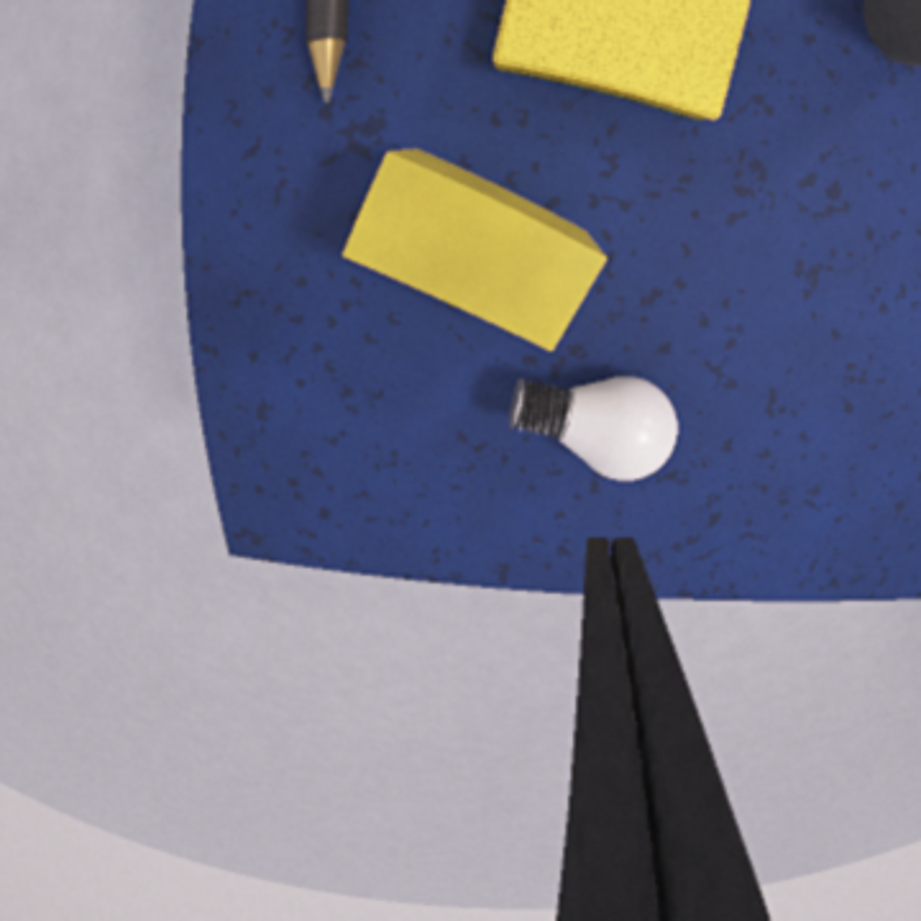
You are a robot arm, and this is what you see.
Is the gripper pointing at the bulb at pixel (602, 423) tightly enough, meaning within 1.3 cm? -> no
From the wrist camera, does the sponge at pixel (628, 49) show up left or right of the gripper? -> right
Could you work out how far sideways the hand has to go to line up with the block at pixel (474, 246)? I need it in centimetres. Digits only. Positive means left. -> +4.0
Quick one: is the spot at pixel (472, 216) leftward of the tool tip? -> yes
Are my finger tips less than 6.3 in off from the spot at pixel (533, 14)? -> no
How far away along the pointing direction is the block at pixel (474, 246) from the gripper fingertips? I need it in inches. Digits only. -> 4.6
